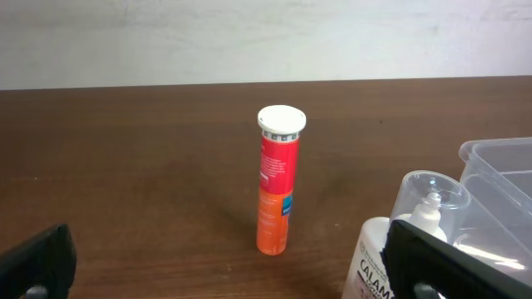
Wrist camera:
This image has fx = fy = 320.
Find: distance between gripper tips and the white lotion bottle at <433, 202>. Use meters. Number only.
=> 0.134
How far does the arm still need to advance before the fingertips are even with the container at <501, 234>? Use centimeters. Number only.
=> 11.1
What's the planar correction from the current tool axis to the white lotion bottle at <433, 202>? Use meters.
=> 0.109 to the right; 0.041 down
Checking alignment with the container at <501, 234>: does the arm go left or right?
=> right
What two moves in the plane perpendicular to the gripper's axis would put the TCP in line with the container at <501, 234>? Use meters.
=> 0.205 to the right; 0.109 down
